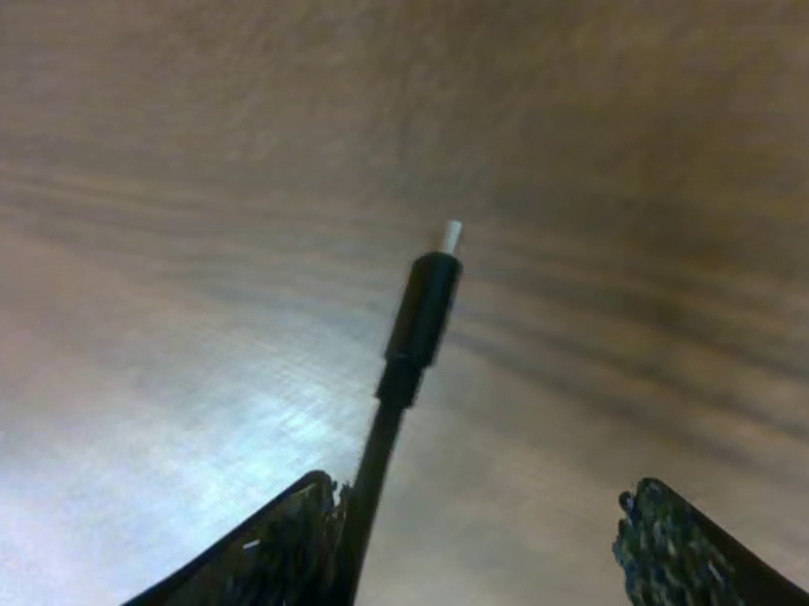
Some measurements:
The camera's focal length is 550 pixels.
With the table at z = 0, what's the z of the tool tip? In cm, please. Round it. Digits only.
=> 4
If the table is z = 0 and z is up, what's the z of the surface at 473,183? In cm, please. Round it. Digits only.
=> 0
